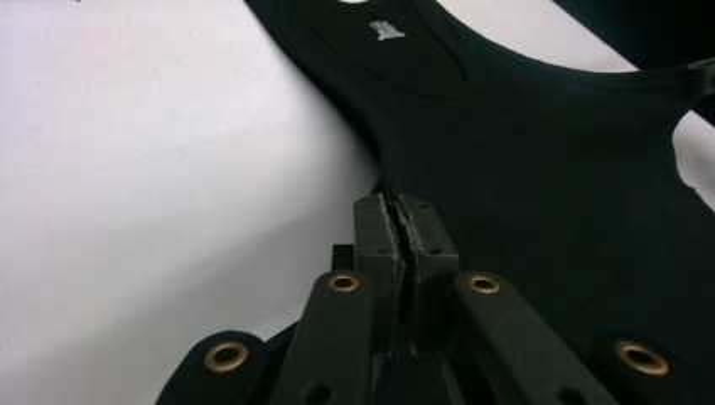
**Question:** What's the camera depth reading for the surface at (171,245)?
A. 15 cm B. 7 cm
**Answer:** A

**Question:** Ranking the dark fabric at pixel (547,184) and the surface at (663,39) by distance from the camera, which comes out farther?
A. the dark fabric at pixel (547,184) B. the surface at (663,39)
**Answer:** B

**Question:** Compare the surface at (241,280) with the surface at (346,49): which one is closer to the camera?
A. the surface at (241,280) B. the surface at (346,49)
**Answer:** A

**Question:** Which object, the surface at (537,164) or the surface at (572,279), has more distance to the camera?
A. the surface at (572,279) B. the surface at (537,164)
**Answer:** B

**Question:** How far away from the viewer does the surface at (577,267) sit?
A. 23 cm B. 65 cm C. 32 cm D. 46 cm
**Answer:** A

